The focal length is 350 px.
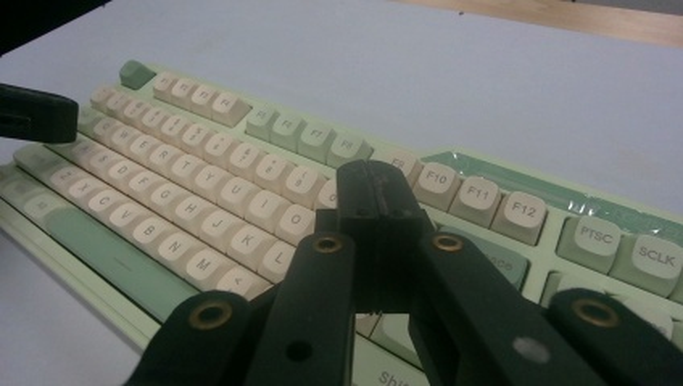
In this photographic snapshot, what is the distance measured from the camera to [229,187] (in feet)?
0.577

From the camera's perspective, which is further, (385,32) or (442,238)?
(385,32)

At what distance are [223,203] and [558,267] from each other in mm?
150

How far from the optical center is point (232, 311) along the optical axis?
0.057m

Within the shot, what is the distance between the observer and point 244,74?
29.7cm

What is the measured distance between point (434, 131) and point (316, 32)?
0.556 ft

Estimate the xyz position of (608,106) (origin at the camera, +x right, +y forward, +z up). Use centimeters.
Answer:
(17.6, 22.8, 5.7)

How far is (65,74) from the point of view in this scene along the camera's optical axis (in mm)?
329

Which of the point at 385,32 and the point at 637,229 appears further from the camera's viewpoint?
the point at 385,32

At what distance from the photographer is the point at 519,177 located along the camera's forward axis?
16.1cm

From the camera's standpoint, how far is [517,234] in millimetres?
141

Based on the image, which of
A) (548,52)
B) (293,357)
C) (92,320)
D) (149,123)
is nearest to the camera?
(293,357)

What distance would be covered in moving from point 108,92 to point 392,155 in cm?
20.1

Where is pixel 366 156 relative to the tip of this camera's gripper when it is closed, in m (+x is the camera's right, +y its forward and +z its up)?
(0.004, 0.067, 0.025)

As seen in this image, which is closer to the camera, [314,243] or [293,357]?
[293,357]

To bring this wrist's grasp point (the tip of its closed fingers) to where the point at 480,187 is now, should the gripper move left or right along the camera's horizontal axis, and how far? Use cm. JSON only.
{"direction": "right", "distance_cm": 5.1}

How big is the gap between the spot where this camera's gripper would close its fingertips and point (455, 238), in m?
0.040

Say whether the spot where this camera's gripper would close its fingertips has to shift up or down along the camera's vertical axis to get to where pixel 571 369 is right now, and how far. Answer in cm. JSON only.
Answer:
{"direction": "down", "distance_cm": 1.6}

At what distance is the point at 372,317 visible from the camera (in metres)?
0.130

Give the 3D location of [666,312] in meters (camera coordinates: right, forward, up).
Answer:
(0.109, 0.117, -0.040)

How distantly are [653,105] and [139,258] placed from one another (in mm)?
314

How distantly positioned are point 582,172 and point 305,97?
190 millimetres

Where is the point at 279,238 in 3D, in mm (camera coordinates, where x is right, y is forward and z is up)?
(-28, 161, -21)

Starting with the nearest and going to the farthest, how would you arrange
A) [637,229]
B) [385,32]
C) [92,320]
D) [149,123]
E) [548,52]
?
[637,229]
[92,320]
[149,123]
[548,52]
[385,32]

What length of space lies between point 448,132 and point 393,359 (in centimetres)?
15.5

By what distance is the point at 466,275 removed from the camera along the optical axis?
63 millimetres

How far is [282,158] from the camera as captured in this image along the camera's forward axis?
17.8 centimetres
